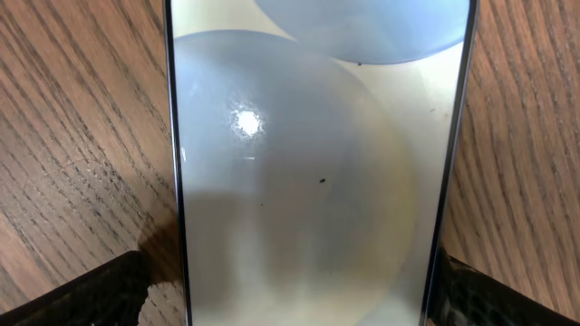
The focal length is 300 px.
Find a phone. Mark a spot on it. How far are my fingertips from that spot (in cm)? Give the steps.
Where the fingertips would meet: pixel (288, 267), depth: about 9.5 cm
Phone: pixel (317, 82), depth: about 7.5 cm
Forward = object depth - fingertip depth = 7.5 - 9.5 = -2.0 cm
Right of the fingertips: about 0.8 cm
Down from the fingertips: about -5.4 cm
Total distance = sqrt(forward^2 + right^2 + down^2) = sqrt((-2.0)^2 + 0.8^2 + (-5.4)^2) = 5.8 cm
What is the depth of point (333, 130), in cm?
7.8
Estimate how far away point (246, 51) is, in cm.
7.4
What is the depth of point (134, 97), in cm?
8.8
